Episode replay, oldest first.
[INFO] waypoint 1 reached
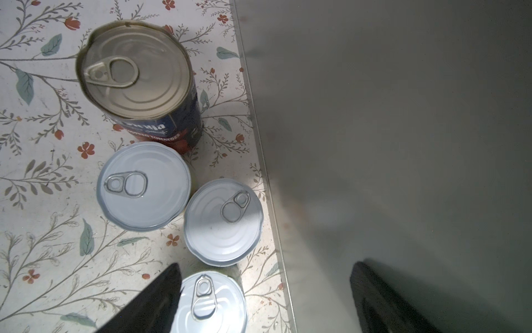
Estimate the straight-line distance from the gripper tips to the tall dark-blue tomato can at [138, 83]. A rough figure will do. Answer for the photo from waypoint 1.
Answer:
~148mm.
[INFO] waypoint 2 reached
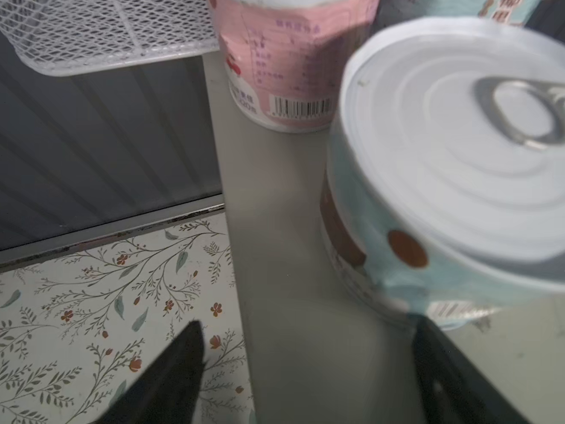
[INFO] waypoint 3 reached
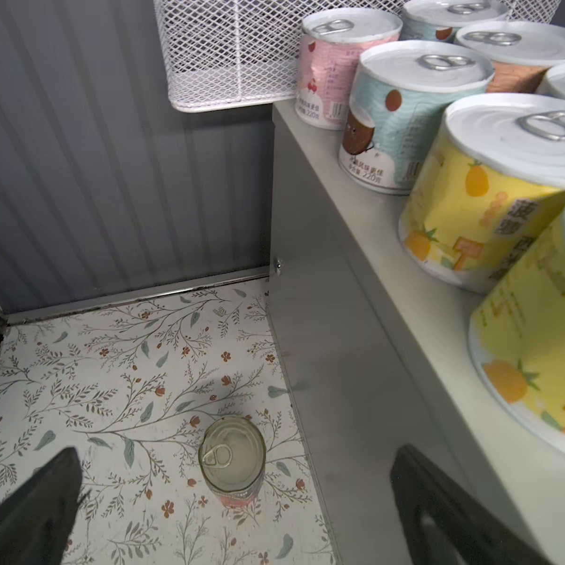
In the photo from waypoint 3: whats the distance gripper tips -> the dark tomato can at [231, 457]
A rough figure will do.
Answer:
~282mm.
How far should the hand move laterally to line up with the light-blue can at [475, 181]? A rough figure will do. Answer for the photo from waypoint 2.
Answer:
37mm right.
